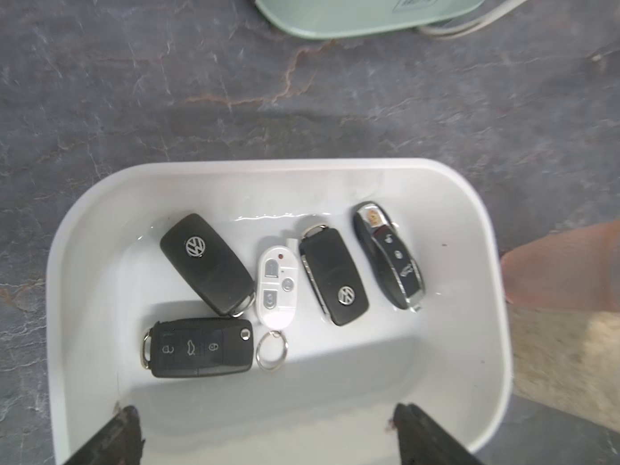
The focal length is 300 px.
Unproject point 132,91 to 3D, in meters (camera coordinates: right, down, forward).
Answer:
(-0.124, -0.092, 0.197)

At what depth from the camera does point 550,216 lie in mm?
326

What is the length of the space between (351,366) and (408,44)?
263 mm

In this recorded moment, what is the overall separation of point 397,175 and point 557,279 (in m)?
0.139

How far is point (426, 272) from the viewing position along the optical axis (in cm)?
24.1

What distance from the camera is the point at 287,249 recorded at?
208 mm

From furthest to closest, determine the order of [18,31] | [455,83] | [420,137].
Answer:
[455,83], [420,137], [18,31]

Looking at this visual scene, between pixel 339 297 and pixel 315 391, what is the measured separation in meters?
0.067

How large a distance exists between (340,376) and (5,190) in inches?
9.89

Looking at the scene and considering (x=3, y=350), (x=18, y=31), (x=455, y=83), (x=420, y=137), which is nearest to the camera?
(x=3, y=350)

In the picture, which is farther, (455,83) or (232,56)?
(455,83)

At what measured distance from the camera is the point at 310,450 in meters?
0.178

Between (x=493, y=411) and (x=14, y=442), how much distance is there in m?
0.283

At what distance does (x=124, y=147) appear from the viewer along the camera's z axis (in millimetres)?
189

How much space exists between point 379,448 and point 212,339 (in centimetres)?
11.7

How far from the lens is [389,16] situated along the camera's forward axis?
0.244m

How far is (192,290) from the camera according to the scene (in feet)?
0.619

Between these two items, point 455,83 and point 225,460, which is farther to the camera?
point 455,83

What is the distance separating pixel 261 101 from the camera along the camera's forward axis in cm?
23.0

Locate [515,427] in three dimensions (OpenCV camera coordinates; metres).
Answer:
(0.173, 0.157, 0.277)

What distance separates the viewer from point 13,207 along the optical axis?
16.1 cm

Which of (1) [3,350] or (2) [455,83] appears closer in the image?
(1) [3,350]

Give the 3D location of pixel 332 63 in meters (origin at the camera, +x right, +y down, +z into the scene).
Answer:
(0.016, -0.129, 0.257)
